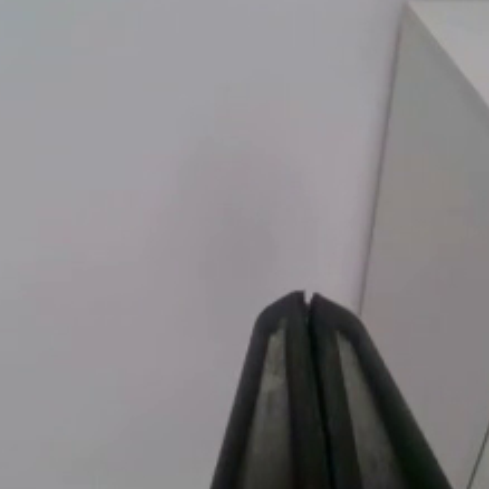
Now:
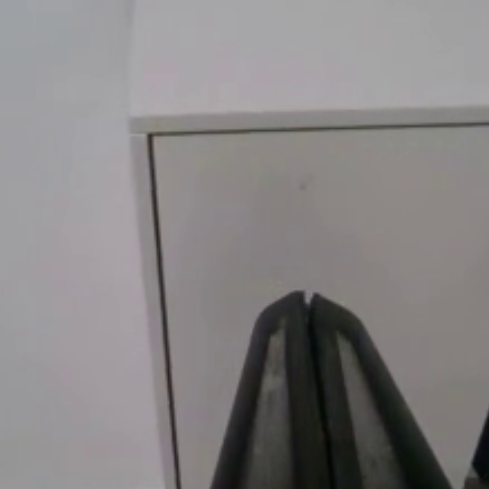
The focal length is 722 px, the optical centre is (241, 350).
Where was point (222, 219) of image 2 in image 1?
out of view
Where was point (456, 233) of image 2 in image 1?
out of view
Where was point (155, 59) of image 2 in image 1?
out of view
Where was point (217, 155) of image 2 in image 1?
out of view
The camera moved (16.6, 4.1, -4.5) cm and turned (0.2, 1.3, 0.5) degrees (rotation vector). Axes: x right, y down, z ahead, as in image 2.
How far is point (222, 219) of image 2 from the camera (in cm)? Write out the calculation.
Match in image 1: out of view, so can't triangulate
Depth by eye ≈ 36.7 cm
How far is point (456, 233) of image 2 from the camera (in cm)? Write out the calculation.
Match in image 1: out of view, so can't triangulate
Depth by eye ≈ 39.4 cm
